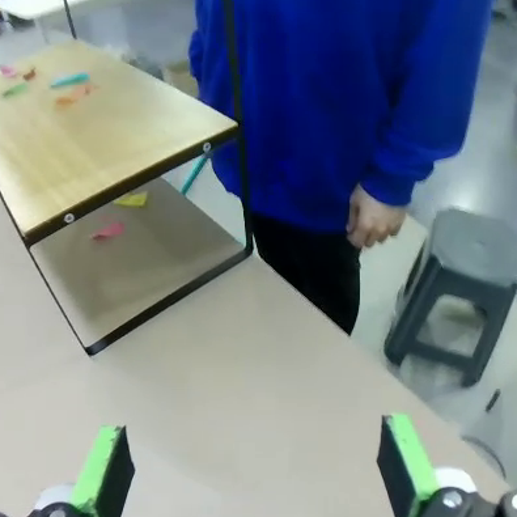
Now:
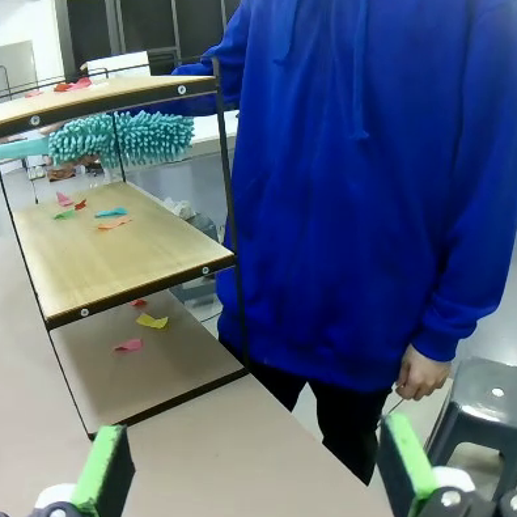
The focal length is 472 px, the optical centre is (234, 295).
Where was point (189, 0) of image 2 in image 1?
out of view
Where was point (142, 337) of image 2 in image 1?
[120, 218]
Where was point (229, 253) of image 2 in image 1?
[232, 122]
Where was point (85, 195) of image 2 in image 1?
[33, 62]
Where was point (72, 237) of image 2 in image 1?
[30, 118]
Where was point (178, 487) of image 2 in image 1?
[201, 401]
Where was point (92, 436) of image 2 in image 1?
[89, 351]
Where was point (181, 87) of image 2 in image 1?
out of view
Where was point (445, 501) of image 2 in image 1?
on the gripper
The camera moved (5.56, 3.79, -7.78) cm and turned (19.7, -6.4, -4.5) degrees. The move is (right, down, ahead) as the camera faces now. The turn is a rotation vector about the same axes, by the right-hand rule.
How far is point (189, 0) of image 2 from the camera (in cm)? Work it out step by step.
Match in image 1: out of view, so can't triangulate
Estimated depth ≈ 700.3 cm
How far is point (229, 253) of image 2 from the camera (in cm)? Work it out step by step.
Match in image 1: (232, 122)
Lens distortion: too large to triangulate
Estimated depth ≈ 49.3 cm
